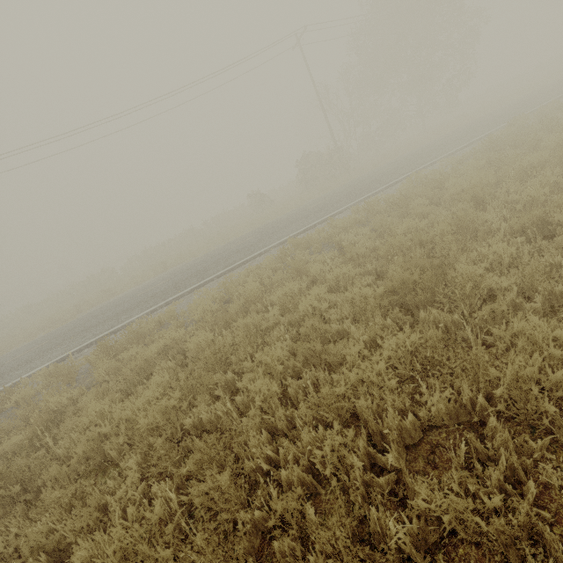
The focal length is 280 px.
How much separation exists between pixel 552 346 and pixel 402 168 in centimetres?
1506

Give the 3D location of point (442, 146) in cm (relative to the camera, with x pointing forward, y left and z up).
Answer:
(1631, -935, 782)

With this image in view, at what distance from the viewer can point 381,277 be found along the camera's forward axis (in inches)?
238

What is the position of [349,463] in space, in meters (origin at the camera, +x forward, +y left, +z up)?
(2.50, -0.60, -1.61)

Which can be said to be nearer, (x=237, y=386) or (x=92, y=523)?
(x=92, y=523)

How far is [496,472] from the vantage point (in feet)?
6.53

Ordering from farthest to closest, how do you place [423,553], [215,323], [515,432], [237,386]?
[215,323], [237,386], [515,432], [423,553]

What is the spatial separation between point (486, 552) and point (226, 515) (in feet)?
6.82

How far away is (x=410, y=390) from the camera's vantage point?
292cm

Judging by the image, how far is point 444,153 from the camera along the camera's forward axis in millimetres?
14445

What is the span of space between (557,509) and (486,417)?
71 centimetres

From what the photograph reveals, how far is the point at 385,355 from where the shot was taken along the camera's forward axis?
3.07 m

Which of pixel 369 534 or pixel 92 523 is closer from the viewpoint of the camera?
pixel 369 534

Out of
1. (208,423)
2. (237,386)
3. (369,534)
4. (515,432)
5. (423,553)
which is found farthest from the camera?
(237,386)

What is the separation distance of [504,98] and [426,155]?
19916mm

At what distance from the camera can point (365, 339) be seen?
391cm

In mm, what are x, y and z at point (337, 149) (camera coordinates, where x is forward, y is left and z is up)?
(25328, -5026, 11833)

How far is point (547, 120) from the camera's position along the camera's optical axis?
31.7 ft

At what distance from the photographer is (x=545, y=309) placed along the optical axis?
3.40m

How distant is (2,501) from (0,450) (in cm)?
159

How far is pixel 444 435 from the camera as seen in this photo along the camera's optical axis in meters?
2.68

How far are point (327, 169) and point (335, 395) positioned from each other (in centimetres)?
2546

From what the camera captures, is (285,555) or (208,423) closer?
(285,555)
